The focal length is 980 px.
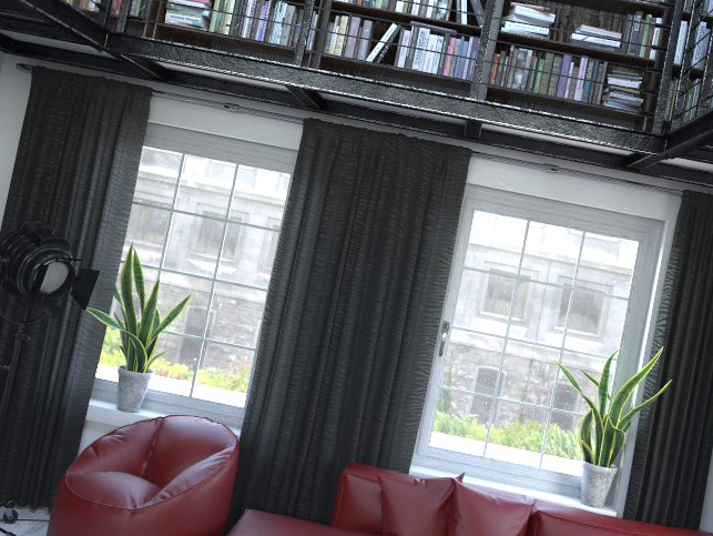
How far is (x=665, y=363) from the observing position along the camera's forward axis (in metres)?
5.23

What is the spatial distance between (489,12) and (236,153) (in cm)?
184

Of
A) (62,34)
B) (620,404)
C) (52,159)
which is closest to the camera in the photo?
(62,34)

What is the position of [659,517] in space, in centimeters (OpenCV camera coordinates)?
(161, 133, 524)

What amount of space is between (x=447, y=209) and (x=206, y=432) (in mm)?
1704

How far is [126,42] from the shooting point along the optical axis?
4620mm

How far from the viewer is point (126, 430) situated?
5.25 meters

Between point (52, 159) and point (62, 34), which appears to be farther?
point (52, 159)

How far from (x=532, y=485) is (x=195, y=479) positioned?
1.91m

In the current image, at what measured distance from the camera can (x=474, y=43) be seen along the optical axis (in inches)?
201

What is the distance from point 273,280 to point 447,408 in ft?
3.99

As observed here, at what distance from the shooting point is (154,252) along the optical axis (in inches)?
225

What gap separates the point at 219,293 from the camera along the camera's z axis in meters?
5.69

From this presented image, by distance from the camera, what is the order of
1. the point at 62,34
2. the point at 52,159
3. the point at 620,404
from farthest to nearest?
the point at 52,159
the point at 620,404
the point at 62,34

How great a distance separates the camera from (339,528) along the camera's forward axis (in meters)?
5.03

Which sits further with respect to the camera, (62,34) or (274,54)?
(274,54)

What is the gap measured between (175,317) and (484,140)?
197 cm

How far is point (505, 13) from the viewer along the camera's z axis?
534cm

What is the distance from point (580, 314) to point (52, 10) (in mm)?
3174

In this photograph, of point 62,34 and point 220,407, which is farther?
point 220,407

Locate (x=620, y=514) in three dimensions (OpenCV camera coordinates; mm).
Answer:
(1431, 1331, 5345)

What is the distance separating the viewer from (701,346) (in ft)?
17.0

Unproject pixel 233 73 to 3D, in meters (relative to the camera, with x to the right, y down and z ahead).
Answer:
(-0.57, -0.90, 4.55)
